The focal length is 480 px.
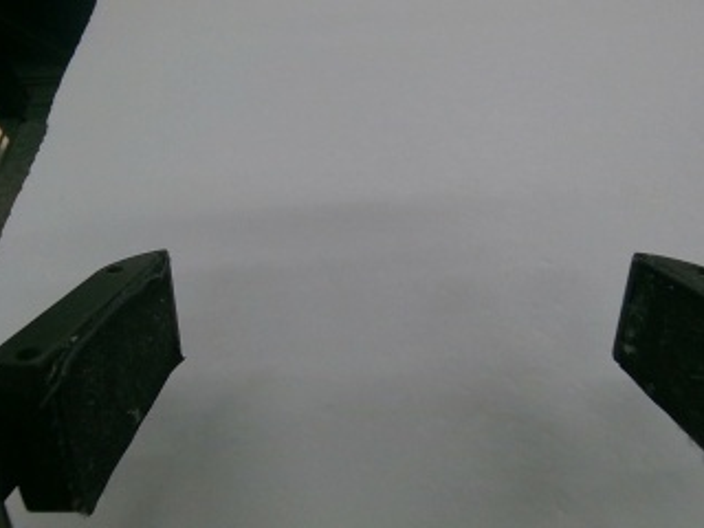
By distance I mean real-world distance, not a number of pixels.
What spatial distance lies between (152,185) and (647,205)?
174 mm

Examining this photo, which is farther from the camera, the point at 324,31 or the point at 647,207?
the point at 324,31

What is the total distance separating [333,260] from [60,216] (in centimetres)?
9.8

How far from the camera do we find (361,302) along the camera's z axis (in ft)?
0.474

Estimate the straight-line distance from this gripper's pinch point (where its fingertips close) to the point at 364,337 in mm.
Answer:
28

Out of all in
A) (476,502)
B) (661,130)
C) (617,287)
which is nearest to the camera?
(476,502)

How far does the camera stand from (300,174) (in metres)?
0.175

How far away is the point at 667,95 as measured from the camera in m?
0.195

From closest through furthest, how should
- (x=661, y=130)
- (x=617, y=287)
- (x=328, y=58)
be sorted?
(x=617, y=287), (x=661, y=130), (x=328, y=58)

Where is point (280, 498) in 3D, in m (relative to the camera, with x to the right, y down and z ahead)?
(-0.017, 0.056, 0.114)

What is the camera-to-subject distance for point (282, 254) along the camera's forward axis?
0.155m

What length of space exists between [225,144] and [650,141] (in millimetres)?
162

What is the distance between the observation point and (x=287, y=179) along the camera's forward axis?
0.173m

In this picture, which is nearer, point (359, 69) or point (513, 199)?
point (513, 199)

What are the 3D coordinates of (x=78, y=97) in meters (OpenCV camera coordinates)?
(-0.118, -0.071, 0.202)

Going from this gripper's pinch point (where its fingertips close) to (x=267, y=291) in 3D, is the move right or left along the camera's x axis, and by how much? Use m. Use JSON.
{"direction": "left", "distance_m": 0.035}

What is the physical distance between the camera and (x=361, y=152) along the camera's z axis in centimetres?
18.0

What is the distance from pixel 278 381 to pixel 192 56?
164 millimetres

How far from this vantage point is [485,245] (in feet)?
0.509

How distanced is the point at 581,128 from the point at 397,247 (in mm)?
93

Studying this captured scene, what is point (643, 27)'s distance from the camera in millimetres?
223

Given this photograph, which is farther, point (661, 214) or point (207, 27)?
point (207, 27)

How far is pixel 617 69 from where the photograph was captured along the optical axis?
0.675ft

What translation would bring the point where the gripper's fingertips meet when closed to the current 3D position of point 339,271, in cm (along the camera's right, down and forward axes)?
(-1.2, -0.5, 3.7)

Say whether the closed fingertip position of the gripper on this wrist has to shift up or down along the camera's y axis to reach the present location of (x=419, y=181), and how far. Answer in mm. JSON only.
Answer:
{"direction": "up", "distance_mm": 37}

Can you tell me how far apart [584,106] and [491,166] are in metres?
0.054

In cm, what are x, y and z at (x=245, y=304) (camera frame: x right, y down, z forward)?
(-3.2, 1.2, 14.5)
